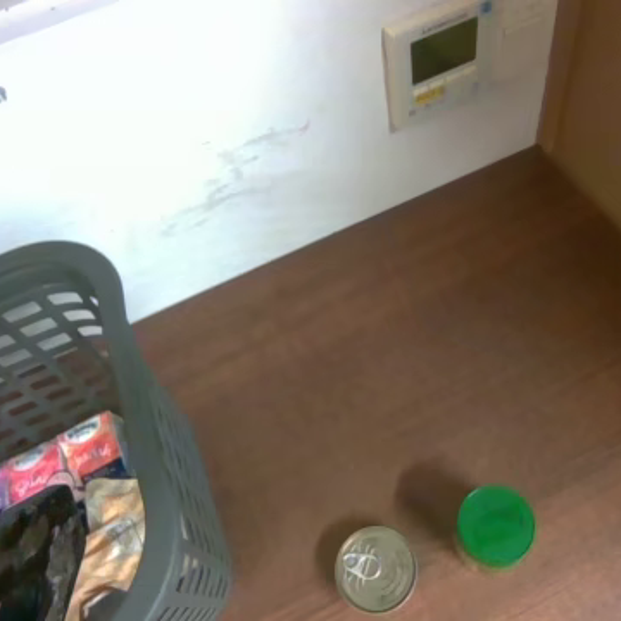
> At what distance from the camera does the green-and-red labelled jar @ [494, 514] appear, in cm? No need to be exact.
It's roughly 48 centimetres from the lens.
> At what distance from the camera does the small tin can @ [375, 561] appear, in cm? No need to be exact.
It's roughly 52 centimetres from the lens.
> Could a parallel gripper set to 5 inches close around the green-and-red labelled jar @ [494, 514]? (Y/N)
Y
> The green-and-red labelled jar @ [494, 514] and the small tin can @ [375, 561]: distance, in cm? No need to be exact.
I get 12 centimetres.
